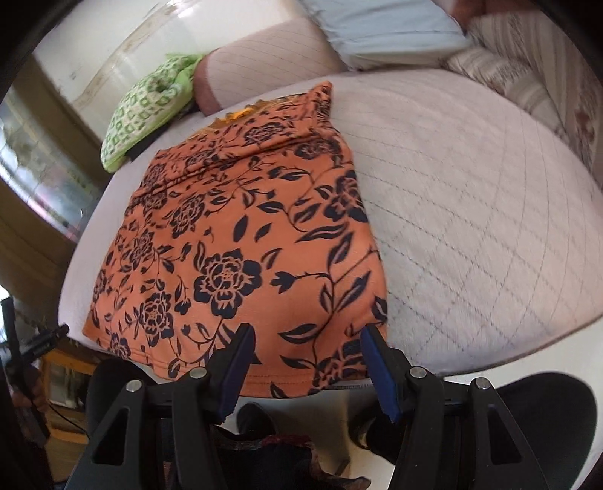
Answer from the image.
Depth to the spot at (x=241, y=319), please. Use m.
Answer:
0.197 m.
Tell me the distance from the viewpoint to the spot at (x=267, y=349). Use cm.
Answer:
18.1 cm.
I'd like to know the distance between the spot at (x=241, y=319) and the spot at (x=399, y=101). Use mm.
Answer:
433 mm.
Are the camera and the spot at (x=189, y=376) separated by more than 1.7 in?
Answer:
Yep.
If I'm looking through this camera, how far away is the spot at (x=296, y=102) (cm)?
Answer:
36.6 cm.
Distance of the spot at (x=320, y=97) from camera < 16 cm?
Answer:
Nope.
